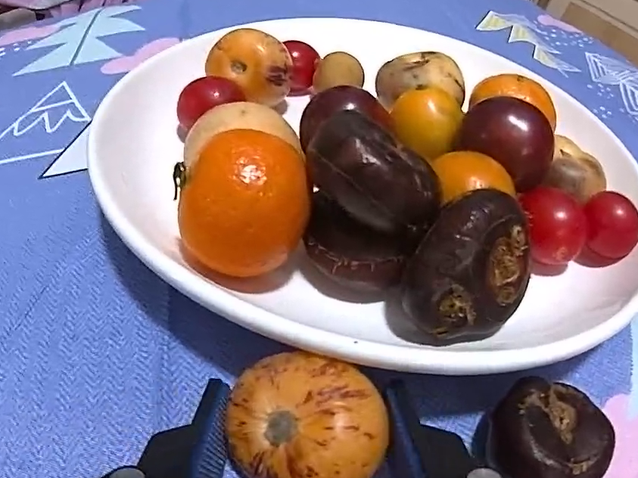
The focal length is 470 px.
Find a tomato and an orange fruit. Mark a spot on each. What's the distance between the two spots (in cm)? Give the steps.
Tomato: pixel (207, 92), depth ≈ 19.1 cm
Orange fruit: pixel (245, 194), depth ≈ 12.4 cm
Gap in the image plane ≈ 6.5 cm
Depth gap = 19.1 - 12.4 = 6.7 cm
Distance = √(gap in the image plane² + depth gap²) = √(6.5² + 6.7²) = 9.3 cm
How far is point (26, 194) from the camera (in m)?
0.193
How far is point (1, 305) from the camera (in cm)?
15.1
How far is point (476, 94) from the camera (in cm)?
20.9
